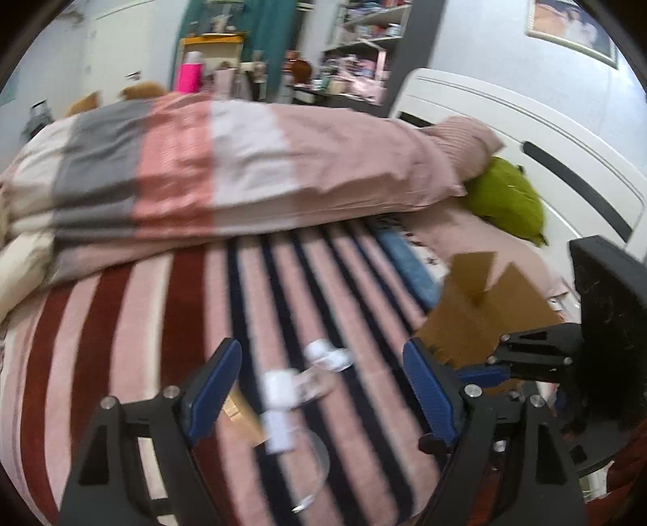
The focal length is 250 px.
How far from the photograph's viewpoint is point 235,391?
10.65 inches

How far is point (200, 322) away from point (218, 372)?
279mm

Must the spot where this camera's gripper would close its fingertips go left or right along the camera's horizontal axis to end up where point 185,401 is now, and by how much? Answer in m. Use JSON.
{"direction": "left", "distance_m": 0.047}

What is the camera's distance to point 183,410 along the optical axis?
0.065 m

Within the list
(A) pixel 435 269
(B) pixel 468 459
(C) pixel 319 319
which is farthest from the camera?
(A) pixel 435 269

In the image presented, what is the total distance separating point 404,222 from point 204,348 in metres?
0.589

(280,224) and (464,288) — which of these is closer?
(464,288)

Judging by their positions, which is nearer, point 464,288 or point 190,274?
point 464,288

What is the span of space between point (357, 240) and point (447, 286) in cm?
34.4

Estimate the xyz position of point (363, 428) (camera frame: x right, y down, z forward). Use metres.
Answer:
(0.053, 0.197, 0.268)

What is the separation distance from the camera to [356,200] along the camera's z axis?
0.531 meters

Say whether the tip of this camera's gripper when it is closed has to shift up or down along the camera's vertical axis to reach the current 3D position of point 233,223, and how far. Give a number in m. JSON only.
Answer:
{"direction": "up", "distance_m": 0.130}

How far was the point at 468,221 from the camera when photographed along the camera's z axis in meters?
0.629

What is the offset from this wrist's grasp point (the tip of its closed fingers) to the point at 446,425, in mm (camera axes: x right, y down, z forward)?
(41, 15, -67)

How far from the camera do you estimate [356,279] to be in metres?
0.476

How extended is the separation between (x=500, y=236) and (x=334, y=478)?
28.74 inches

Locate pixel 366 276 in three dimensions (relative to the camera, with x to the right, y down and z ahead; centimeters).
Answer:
(8.7, 0.6, 48.9)

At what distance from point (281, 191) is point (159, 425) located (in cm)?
44.8

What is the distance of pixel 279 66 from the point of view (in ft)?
6.237

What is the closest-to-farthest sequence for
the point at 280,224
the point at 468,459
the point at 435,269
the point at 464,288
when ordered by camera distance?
the point at 468,459 → the point at 464,288 → the point at 280,224 → the point at 435,269

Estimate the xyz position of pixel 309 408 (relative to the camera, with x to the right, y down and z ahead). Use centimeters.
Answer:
(-1.6, 16.9, 27.9)

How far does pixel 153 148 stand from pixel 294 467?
578 mm

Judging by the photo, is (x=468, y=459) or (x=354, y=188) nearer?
(x=468, y=459)

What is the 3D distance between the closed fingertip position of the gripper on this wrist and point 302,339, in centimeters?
23.3

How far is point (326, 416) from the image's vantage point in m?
0.274

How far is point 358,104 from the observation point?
1.203 metres

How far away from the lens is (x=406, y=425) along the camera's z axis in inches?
10.85
